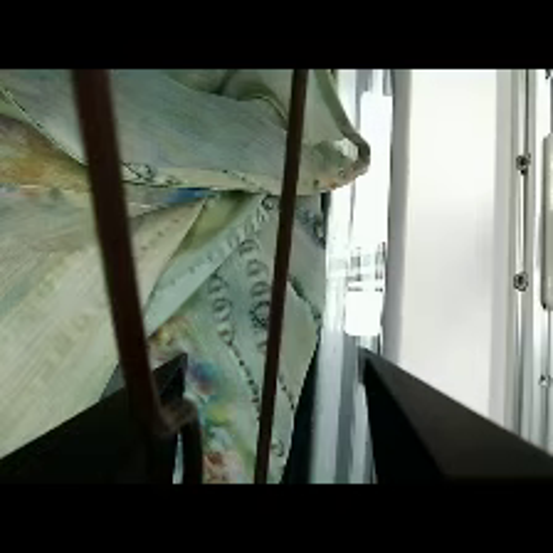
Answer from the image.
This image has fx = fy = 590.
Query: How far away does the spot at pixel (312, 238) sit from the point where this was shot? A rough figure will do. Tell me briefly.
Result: The spot at pixel (312, 238) has a depth from the camera of 28 cm.
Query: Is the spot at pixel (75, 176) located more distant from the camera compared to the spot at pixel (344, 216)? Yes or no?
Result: no
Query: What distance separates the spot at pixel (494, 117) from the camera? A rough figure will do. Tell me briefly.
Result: In this image, the depth of the spot at pixel (494, 117) is roughly 34 cm.
